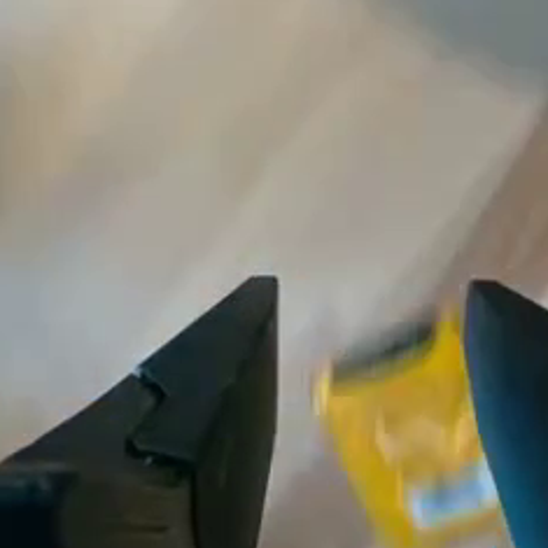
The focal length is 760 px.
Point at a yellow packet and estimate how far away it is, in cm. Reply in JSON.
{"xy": [416, 439], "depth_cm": 27.4}
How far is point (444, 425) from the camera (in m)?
0.271
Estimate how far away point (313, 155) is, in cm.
28.5
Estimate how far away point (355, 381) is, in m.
0.281
